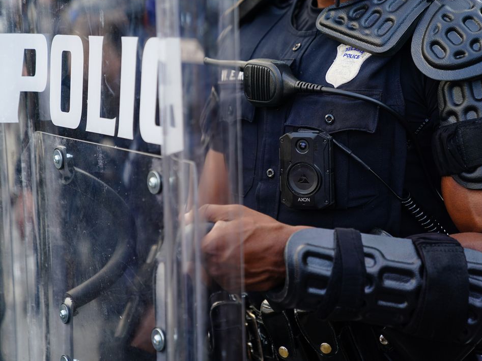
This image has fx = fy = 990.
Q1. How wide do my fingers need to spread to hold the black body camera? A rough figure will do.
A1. 0.06 meters

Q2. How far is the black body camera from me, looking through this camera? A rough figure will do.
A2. 1.19 meters

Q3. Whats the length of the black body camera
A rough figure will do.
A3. 0.09 meters

